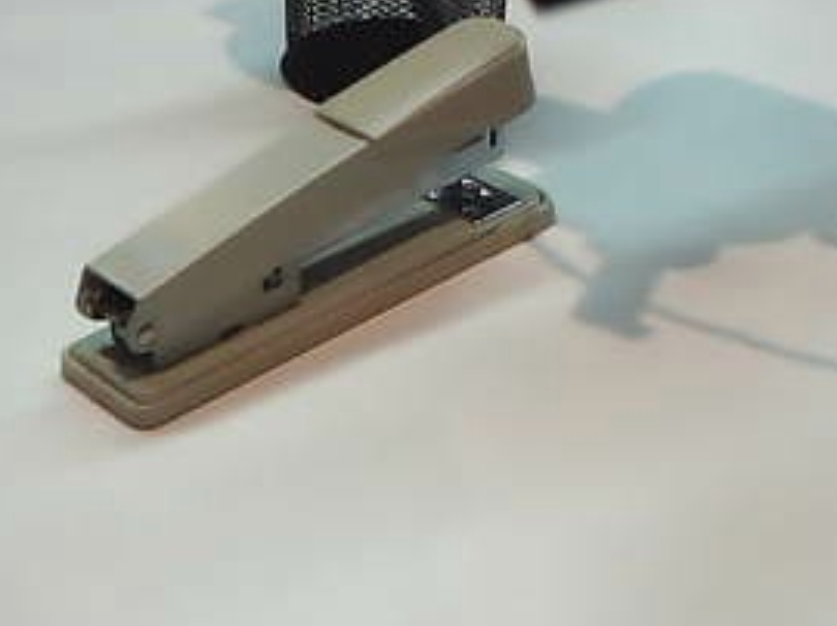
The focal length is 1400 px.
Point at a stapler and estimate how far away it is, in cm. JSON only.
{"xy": [373, 199], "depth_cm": 37.5}
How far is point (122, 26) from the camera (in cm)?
55.4
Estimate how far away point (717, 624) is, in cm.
29.9
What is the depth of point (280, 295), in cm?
37.4
